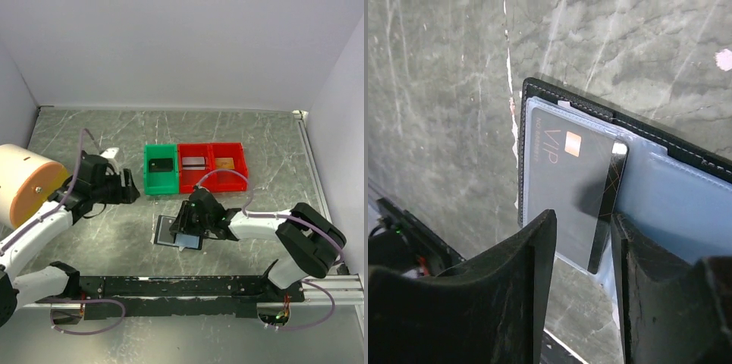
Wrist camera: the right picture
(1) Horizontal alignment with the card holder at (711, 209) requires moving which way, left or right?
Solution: Right.
